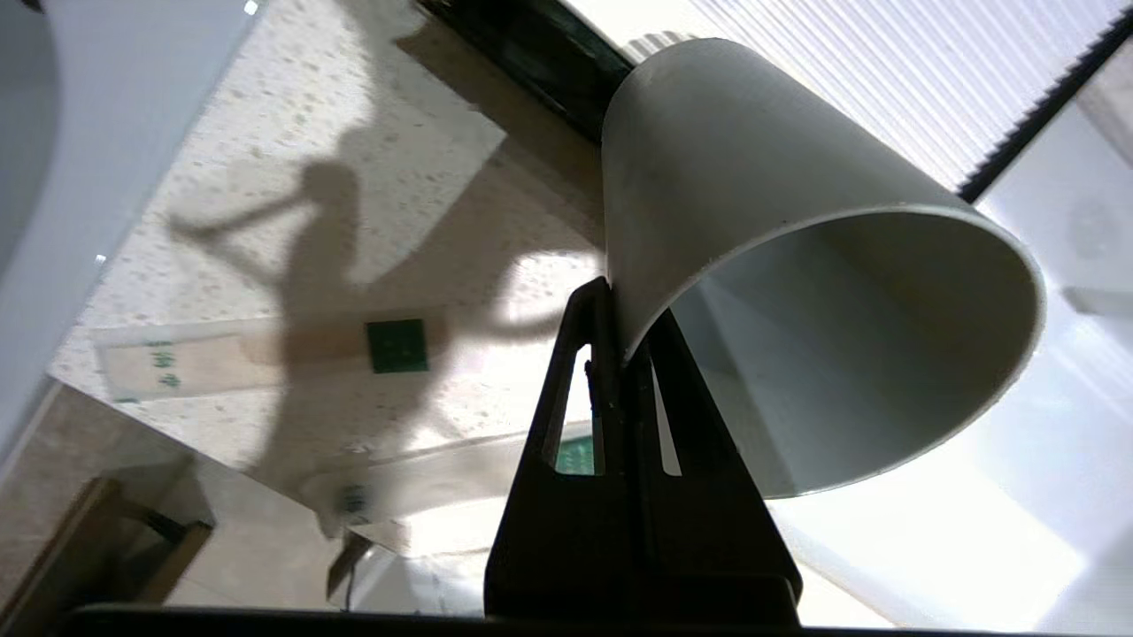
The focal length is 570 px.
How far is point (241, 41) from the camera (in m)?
0.242
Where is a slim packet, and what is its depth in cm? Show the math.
Location: (396, 346)
Edges: (101, 366), (449, 335)
Size in pixels = √((449 - 101)² + (366 - 335)²) = 349 px
Actual size ≈ 17.2 cm
Distance = focal length × actual size / size in pixels = 570 × 17.2 / 349 = 28.1 cm
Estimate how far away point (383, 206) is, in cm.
27.3
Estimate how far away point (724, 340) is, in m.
0.180
